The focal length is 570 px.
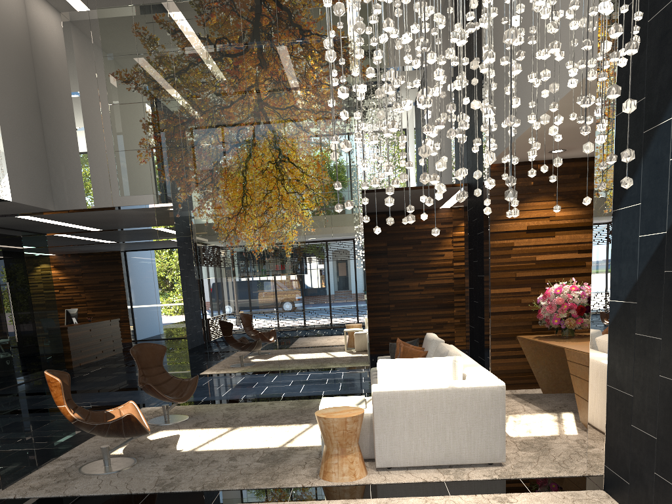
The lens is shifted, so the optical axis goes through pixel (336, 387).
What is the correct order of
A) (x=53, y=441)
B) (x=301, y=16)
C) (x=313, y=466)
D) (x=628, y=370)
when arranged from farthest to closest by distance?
(x=301, y=16), (x=53, y=441), (x=313, y=466), (x=628, y=370)

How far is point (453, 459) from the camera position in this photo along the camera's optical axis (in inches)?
177

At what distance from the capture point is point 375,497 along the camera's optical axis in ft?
13.2

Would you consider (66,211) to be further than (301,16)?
Yes

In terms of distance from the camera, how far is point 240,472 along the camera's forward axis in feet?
15.5

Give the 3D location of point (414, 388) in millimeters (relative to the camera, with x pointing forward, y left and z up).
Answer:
(4407, -611, -2)

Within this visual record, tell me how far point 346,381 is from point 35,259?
692 centimetres

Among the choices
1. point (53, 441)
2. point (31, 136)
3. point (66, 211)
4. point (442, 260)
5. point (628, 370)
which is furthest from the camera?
point (442, 260)

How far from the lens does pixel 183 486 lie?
4460 millimetres

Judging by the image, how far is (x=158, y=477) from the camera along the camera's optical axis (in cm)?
471

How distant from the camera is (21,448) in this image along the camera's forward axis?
591 centimetres

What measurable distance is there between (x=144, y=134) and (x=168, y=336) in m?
11.2

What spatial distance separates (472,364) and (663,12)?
9.76 ft

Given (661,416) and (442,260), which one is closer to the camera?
(661,416)

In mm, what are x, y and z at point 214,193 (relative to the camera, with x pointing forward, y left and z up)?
(7458, 1596, 2566)

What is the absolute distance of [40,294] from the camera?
439 inches

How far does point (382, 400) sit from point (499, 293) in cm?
341

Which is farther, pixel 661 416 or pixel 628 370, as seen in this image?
pixel 628 370

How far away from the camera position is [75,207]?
8473 mm

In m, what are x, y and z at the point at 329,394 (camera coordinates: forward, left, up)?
(7.76, 0.09, -0.09)

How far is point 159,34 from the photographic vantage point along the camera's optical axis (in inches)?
280

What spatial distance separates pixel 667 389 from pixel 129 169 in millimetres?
6927

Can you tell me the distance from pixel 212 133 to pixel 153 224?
4.19m
